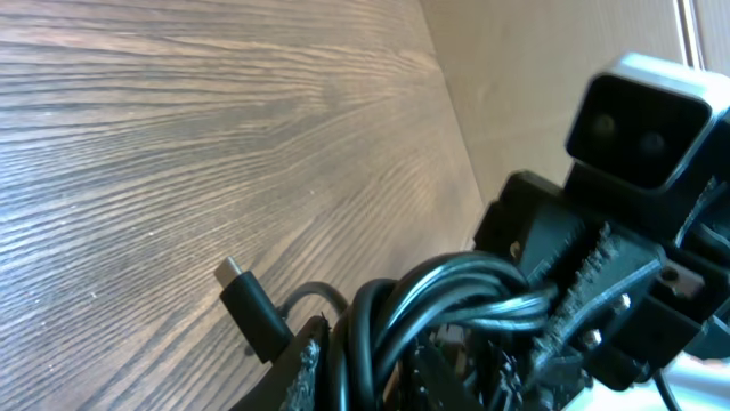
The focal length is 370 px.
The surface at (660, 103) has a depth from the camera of 13cm.
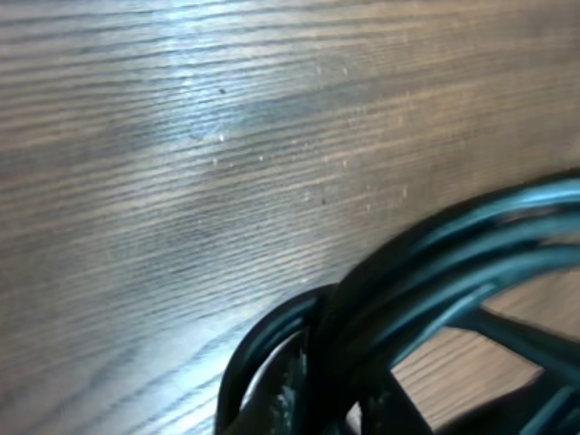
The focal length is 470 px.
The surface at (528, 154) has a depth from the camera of 26cm.
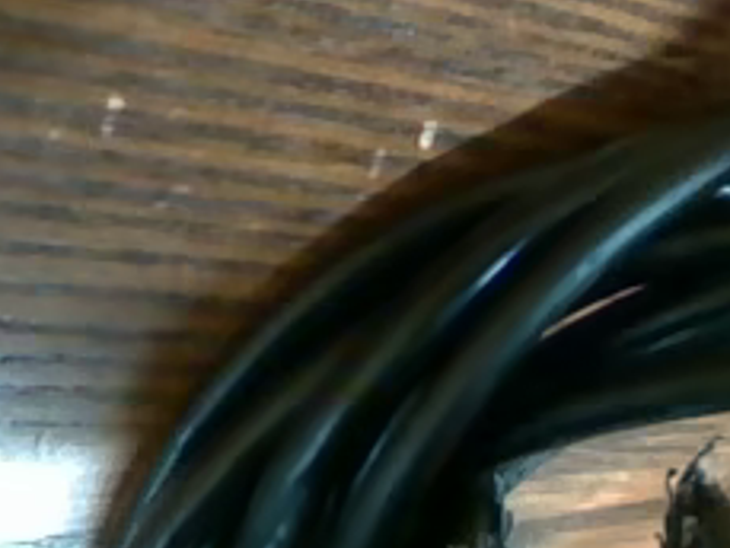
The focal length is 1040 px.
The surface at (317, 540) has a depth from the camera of 9cm.
